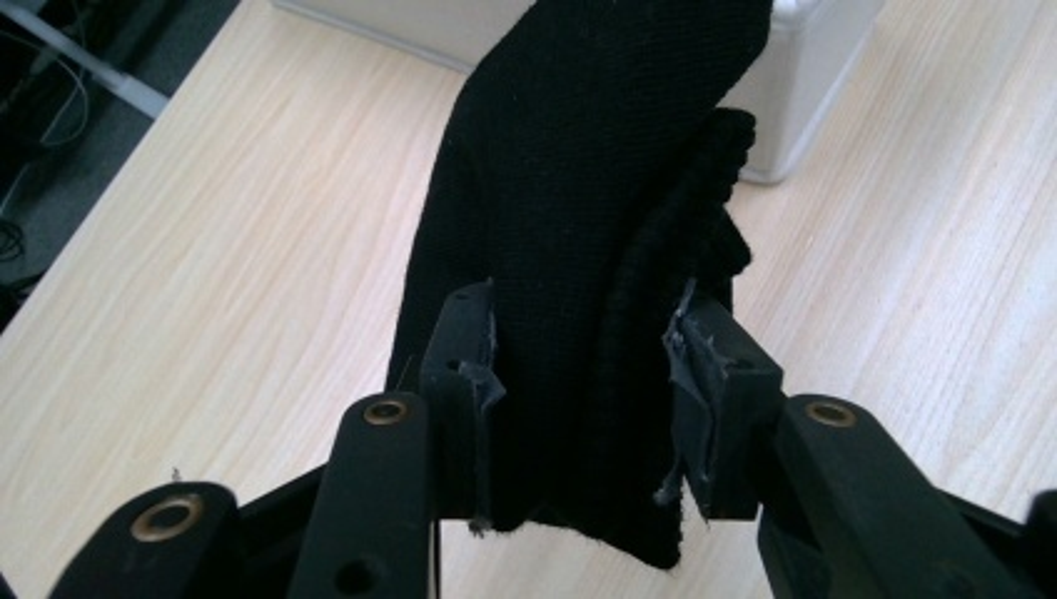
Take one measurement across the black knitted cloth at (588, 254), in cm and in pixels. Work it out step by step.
True size ≈ 6.9 cm
Edges: (423, 216), (729, 287)
Size in pixels = √((729 − 423)² + (287 − 216)²) = 314 px
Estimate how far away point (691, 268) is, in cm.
9.2
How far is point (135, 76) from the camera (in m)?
1.591
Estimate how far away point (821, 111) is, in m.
0.246
